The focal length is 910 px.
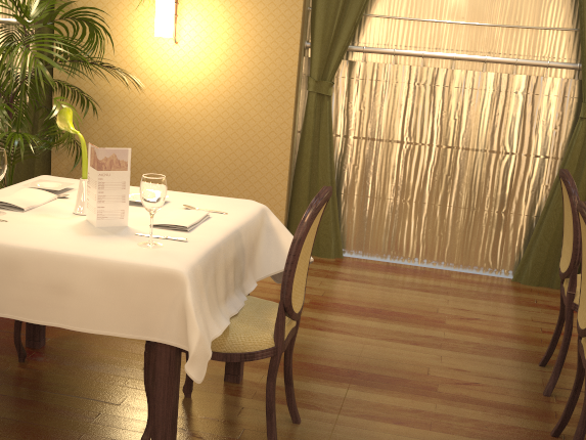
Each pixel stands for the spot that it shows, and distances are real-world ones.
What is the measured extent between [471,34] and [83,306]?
3651mm

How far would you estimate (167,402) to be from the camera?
9.28 feet

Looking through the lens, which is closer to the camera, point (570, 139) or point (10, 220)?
point (10, 220)

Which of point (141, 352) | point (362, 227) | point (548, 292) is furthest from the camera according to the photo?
point (362, 227)

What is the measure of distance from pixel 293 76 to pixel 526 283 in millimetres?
1923

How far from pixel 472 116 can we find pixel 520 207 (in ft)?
2.09

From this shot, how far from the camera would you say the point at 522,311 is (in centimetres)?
513

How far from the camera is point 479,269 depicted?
587 cm

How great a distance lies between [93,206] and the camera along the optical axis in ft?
10.1

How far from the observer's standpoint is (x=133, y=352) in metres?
4.00

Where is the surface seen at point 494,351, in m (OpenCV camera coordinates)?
(0.97, 0.64, 4.46)

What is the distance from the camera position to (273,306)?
3273mm

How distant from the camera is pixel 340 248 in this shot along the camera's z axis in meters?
5.91

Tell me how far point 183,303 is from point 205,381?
1.17m

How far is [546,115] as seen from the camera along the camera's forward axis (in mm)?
5616

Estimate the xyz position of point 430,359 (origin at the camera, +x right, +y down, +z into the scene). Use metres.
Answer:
(0.63, 0.65, 4.26)

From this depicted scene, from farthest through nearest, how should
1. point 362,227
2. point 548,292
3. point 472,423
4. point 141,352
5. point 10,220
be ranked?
point 362,227 > point 548,292 > point 141,352 > point 472,423 > point 10,220

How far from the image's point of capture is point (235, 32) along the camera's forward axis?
5.69m

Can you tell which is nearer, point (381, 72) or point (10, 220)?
point (10, 220)

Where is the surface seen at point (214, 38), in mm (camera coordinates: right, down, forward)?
(-499, -1146, 5724)

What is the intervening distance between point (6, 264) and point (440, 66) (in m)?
3.62

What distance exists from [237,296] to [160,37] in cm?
299

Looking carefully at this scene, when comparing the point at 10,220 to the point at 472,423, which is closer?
the point at 10,220
